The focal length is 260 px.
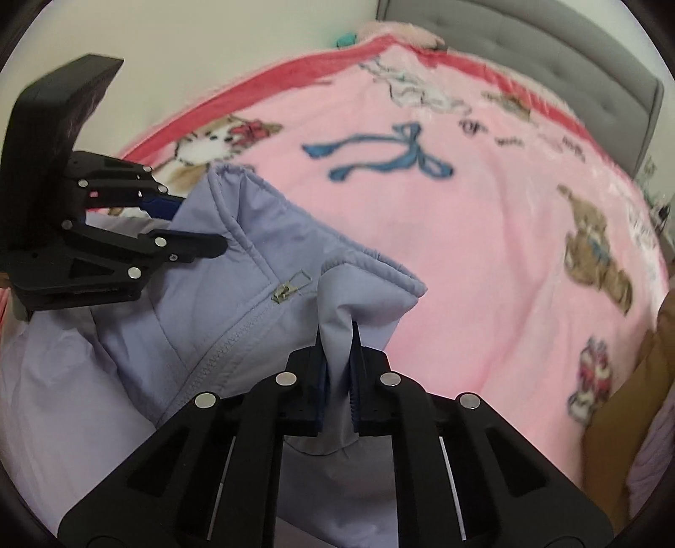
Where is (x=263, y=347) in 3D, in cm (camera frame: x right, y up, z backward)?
(-4.5, -4.8, -15.2)

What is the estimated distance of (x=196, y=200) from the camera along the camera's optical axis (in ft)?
0.51

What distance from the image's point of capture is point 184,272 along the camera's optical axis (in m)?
0.16

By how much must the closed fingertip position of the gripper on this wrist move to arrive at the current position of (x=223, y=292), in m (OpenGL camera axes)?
(-0.075, 0.022, -0.033)

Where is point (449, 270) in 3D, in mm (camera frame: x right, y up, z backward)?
(105, 0, -224)

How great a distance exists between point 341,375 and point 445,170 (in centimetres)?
29.9

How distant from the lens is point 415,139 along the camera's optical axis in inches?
13.12

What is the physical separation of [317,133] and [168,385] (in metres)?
0.34

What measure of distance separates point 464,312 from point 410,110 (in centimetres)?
38.4

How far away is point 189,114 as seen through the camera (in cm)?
38.3

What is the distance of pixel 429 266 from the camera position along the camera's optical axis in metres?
0.23

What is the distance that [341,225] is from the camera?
0.786ft

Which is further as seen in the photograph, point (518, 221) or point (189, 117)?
point (189, 117)

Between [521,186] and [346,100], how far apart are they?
332mm

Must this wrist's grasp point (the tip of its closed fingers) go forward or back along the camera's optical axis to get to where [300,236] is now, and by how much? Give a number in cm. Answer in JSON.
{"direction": "forward", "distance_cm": 6.6}

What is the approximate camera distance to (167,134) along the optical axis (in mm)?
355

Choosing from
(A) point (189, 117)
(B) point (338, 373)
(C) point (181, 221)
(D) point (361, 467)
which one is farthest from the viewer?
(A) point (189, 117)

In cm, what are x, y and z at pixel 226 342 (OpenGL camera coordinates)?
(-6.8, -4.6, -14.9)

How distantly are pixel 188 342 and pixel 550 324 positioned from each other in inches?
12.55

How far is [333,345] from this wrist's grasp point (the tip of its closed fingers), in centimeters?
2.9

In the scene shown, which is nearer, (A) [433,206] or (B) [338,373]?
(B) [338,373]

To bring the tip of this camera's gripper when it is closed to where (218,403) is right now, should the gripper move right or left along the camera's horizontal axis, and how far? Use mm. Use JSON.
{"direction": "left", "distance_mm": 36}

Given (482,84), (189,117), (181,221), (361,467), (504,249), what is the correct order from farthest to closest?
(482,84), (189,117), (504,249), (181,221), (361,467)

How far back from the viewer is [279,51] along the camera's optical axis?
0.68 metres

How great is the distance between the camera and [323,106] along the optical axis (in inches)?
15.18

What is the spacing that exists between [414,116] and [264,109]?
26.3 cm

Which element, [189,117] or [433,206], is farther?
[189,117]
